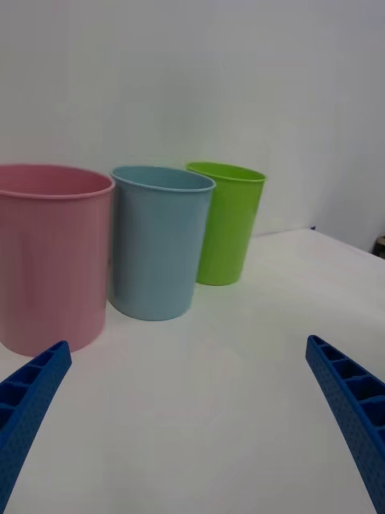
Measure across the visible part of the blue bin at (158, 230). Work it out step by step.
Real span ≈ 26.6 cm
Opposite edges: (160, 320), (163, 168)
Span in pixels = √((163 − 160)² + (320 − 168)²) = 152 px
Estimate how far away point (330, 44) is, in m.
0.735
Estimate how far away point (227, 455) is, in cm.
32.1
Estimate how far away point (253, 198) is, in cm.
59.3
